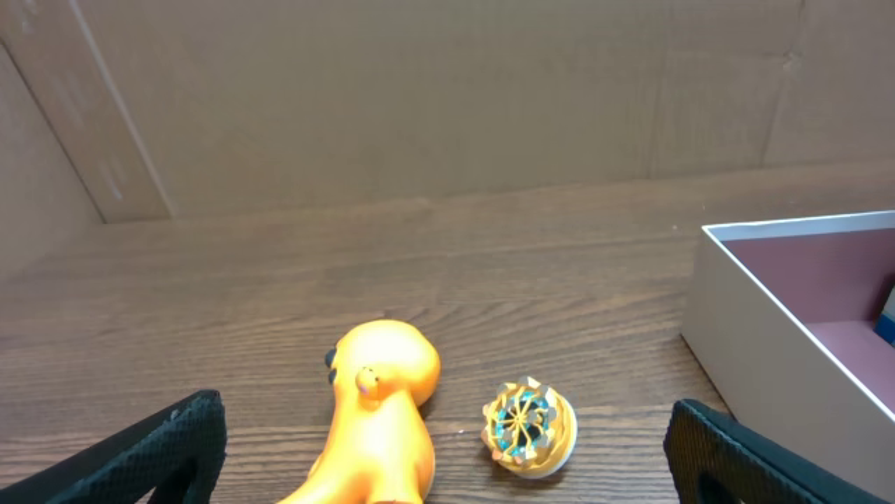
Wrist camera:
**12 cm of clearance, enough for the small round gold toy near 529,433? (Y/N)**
Y

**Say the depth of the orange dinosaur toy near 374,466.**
20.2 cm

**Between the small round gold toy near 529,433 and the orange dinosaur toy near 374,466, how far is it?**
8.8 cm

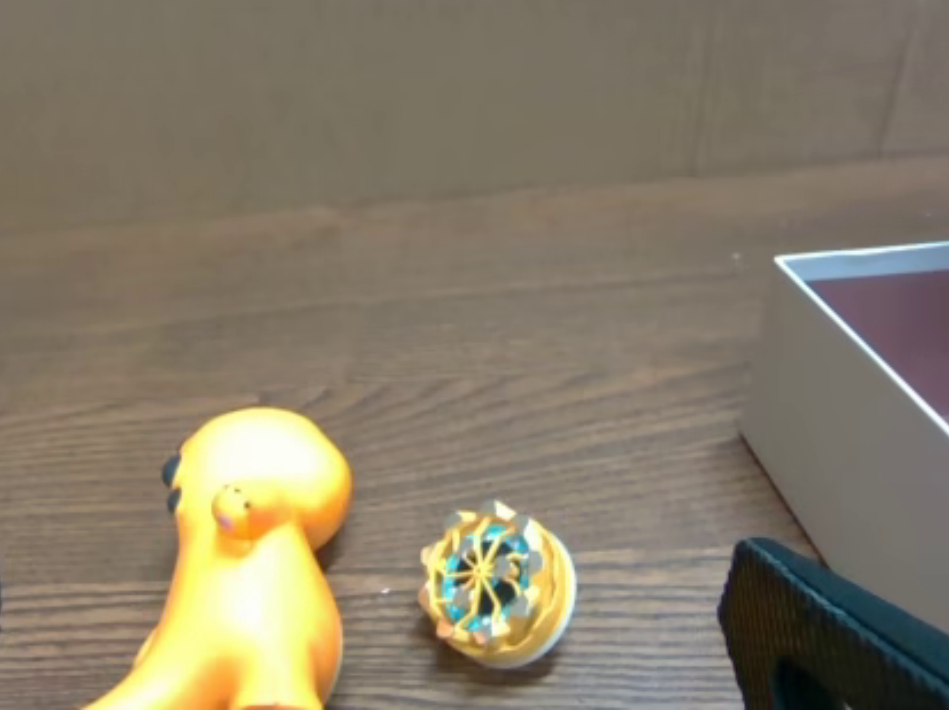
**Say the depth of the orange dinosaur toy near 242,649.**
20.3 cm

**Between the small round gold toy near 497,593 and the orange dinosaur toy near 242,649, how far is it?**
8.9 cm

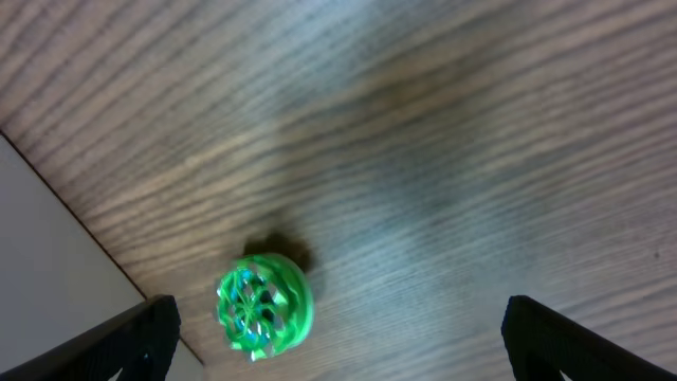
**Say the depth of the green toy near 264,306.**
16.9 cm

